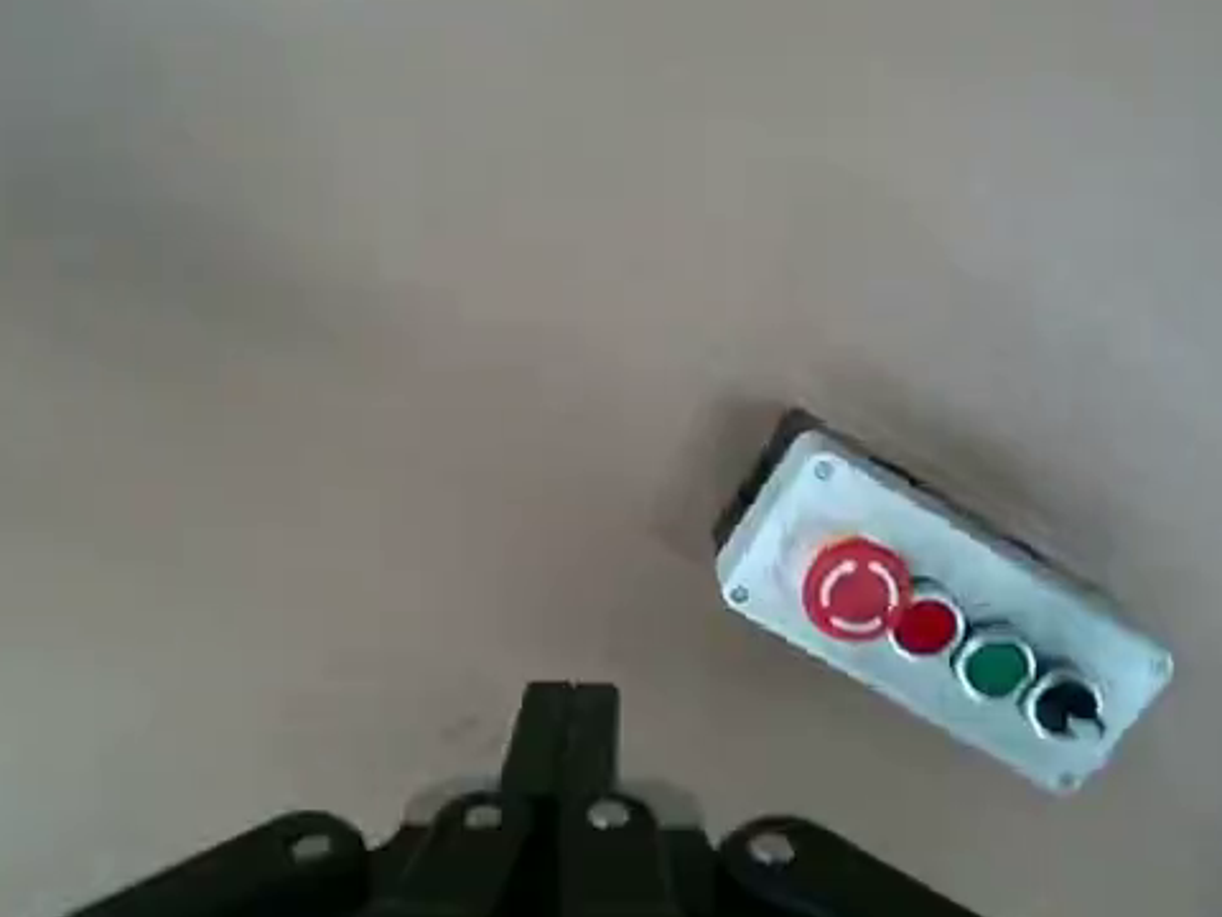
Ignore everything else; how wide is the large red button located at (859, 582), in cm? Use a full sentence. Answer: Measured across, the large red button located at (859, 582) comes to 3.4 centimetres.
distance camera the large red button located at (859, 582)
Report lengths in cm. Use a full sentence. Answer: The camera sees the large red button located at (859, 582) at a depth of 34.9 centimetres.
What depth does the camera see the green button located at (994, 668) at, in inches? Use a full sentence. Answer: The z-distance from the camera to the green button located at (994, 668) is 14.2 inches.
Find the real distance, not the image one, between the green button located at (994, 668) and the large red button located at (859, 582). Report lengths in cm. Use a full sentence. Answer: distance from the green button located at (994, 668) to the large red button located at (859, 582) is roughly 6.3 centimetres
